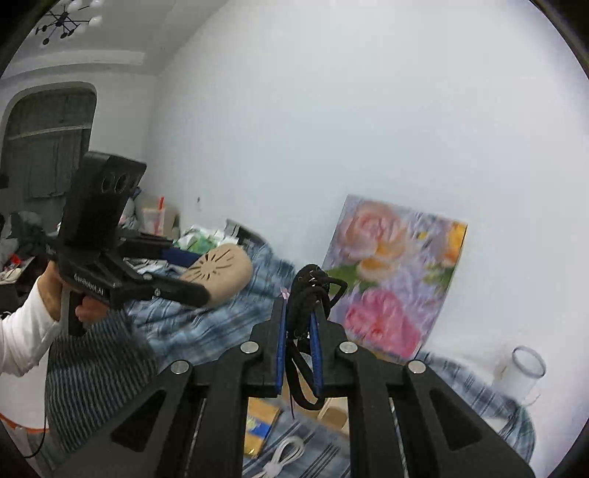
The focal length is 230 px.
depth at the spot at pixel (428, 162) (centimetres): 41.9
distance camera to the spot at pixel (209, 60) (centimetres): 102.8
farther from camera (the spot at pixel (358, 327) vs the spot at pixel (230, 427)): spot at pixel (358, 327)
the spot at pixel (188, 291) depth from viewpoint (centimetres): 15.4
which nearer the spot at pixel (286, 85) or the spot at pixel (381, 156): spot at pixel (381, 156)
the spot at pixel (381, 156) distance from the spot at pixel (188, 291) (centimetres): 51.3
